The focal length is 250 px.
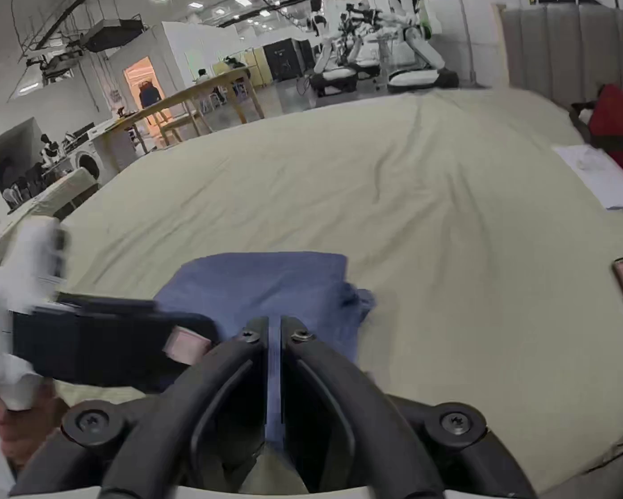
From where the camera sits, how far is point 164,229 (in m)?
0.440

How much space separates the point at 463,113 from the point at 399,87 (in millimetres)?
1805

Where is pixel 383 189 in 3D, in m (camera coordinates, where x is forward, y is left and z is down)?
(0.383, -0.115, -0.090)

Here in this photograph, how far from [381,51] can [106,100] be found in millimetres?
7408

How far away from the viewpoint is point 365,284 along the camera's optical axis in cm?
26.3

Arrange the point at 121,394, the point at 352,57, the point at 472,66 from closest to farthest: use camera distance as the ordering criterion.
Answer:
the point at 121,394
the point at 472,66
the point at 352,57

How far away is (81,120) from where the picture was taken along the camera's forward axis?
4.478 metres

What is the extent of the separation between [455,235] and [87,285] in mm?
599

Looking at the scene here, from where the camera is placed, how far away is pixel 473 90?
74.8cm

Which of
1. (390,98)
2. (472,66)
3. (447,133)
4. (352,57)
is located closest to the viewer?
(447,133)

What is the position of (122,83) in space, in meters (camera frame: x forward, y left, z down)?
(4.978, 5.600, -4.883)

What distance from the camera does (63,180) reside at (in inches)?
51.92

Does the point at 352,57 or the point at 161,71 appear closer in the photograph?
the point at 352,57

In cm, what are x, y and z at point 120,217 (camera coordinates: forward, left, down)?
(56.1, 52.4, -7.3)

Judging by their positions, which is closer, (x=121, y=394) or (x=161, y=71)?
(x=121, y=394)

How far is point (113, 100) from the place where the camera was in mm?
4977

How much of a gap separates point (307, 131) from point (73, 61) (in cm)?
866.7

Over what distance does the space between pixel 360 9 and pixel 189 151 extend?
1.942m

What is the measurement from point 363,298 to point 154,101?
286.4 centimetres

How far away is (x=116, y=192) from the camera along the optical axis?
2.581 ft

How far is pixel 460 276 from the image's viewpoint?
24.0cm

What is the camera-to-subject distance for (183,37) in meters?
4.767

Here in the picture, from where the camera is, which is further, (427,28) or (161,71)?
(161,71)
